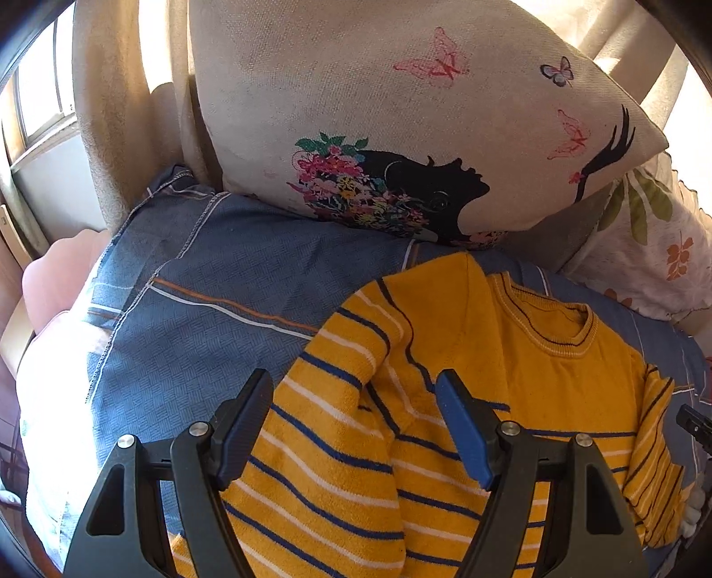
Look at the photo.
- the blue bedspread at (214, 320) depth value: 19.8 cm.
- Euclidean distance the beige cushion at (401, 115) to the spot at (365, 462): 19.9 cm.
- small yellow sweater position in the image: (526, 383)
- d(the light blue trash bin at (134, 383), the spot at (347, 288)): Light blue trash bin not visible.
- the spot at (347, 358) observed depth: 16.2 cm.
